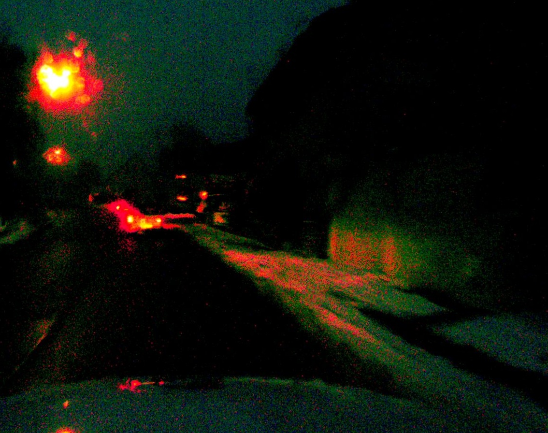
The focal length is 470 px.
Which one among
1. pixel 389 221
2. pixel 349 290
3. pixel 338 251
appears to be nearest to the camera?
pixel 349 290

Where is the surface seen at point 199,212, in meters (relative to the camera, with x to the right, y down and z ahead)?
(-4.63, -0.25, 29.33)

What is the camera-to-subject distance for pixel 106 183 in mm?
69245

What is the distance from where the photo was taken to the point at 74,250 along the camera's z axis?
45.1 feet

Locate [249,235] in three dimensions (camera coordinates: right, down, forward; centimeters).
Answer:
(-91, 69, 1783)

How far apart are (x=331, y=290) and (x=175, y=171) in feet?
171

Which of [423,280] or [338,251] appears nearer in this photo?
[423,280]

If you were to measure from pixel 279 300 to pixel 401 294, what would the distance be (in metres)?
1.90

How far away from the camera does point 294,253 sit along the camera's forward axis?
42.2 ft

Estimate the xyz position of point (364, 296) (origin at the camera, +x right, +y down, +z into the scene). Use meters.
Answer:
(1.35, 1.20, 7.67)

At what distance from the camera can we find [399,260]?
906cm

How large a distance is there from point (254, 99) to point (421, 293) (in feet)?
55.5

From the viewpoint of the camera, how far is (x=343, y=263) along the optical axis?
434 inches

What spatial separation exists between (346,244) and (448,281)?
3.69 metres

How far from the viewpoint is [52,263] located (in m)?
11.1

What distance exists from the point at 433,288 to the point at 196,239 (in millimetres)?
10426

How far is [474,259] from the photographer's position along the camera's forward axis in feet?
23.6

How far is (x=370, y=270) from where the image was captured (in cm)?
959

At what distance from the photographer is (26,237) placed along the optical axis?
56.3ft

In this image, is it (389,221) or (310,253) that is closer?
(389,221)

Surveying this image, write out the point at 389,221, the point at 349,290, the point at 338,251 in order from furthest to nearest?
the point at 338,251 > the point at 389,221 > the point at 349,290

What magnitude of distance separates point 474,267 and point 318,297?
2139mm

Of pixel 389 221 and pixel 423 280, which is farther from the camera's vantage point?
pixel 389 221
